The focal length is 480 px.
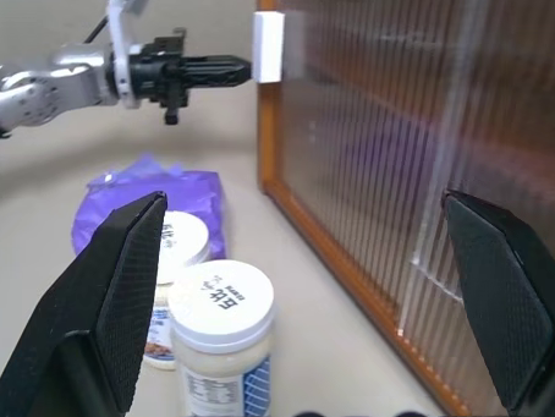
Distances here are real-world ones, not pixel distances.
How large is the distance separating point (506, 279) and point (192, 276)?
19.6cm

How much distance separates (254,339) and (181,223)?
0.100 metres

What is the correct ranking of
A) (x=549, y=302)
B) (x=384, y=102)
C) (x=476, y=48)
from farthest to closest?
(x=384, y=102), (x=476, y=48), (x=549, y=302)

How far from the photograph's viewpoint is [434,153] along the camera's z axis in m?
0.259

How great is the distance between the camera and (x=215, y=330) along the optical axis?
229mm

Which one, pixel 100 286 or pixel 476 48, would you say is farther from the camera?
pixel 476 48

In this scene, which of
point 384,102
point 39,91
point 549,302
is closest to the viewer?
point 549,302

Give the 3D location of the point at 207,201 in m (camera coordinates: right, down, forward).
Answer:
(-0.055, -0.006, 0.374)

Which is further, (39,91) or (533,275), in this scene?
(39,91)

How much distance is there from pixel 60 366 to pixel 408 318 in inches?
10.84

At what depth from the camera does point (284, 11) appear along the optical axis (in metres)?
0.386

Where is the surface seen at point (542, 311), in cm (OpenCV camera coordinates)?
(3.9, 1.5, 7.2)

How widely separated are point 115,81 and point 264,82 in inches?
5.36

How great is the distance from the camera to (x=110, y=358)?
0.073m

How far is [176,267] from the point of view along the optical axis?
27.1 cm

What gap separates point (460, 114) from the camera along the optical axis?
9.37 inches

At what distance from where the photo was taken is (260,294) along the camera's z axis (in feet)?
0.819

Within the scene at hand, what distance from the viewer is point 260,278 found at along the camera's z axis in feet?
0.851

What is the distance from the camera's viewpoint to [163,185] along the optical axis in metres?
0.379

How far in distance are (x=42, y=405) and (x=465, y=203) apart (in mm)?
85

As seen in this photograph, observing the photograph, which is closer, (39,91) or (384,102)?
(384,102)

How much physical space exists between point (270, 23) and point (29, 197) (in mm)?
302

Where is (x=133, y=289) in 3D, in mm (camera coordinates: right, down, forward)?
(-25, 14, 84)
